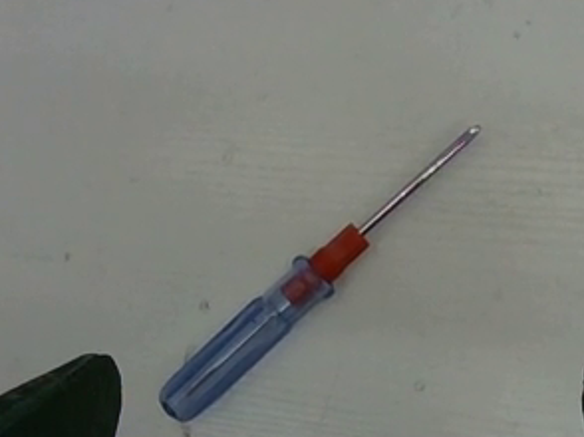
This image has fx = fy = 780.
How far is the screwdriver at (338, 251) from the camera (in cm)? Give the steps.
Physical span ≈ 16.2 cm
Edges: (168, 413), (473, 125)
Span in pixels = √((473 - 168)² + (413 - 125)²) = 419 px
Distance = focal length × physical span / span in pixels = 780 × 16.2 / 419 = 30.2 cm
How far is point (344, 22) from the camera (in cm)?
30.5
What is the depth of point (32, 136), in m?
0.316
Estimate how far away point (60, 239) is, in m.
0.315
